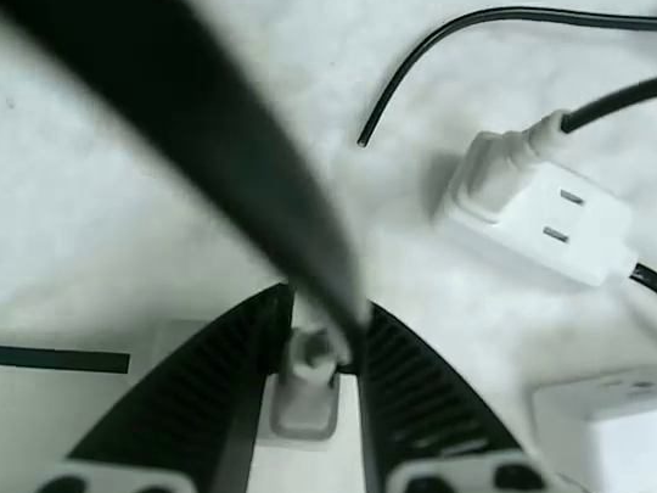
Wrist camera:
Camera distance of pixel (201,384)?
~10.2 cm
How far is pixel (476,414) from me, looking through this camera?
~9.5 cm
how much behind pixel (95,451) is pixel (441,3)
~11.9 cm
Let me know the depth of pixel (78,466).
~8.0 cm
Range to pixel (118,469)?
~8.0 cm
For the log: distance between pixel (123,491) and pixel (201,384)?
~2.8 cm
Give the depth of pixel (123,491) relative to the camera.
~7.5 cm
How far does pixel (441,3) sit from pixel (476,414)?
~16.3 cm
